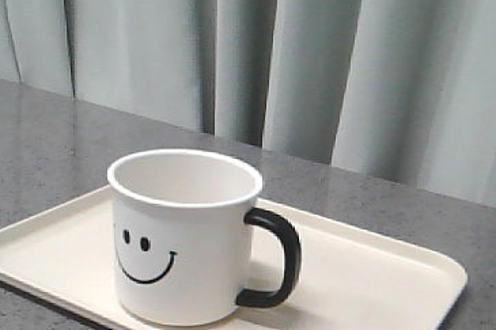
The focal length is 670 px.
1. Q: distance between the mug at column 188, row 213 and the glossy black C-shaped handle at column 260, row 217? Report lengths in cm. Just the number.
4.5
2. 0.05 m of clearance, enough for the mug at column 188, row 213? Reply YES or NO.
NO
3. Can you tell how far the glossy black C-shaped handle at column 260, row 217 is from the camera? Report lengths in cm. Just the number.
38.8
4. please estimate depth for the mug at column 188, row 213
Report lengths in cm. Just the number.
36.7
